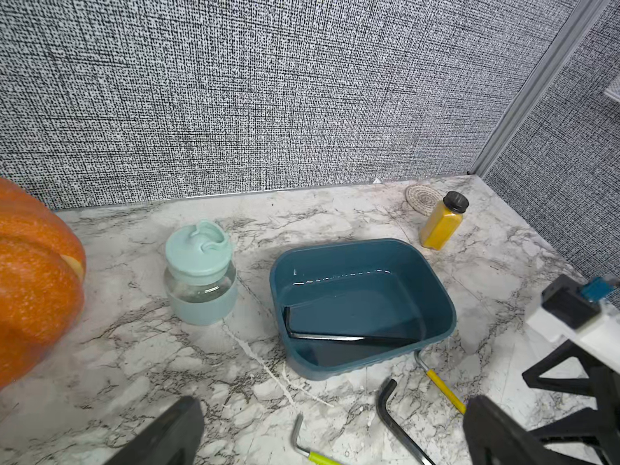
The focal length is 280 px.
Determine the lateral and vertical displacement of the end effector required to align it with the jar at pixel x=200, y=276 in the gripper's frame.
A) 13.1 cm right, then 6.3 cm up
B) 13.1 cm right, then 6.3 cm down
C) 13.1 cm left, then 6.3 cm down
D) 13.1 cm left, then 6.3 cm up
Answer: C)
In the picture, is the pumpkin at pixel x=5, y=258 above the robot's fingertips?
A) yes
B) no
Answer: A)
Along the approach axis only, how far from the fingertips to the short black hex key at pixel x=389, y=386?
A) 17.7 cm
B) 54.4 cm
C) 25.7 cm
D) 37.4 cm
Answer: A)
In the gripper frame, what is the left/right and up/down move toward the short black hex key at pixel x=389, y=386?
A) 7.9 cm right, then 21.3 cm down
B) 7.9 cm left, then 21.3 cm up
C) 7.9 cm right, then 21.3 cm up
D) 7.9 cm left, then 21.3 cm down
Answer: A)
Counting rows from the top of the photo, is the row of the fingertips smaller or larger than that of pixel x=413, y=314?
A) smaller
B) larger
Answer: B)
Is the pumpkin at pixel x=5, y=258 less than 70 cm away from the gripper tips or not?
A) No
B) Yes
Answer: B)
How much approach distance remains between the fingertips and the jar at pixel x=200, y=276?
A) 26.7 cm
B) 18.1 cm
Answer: B)
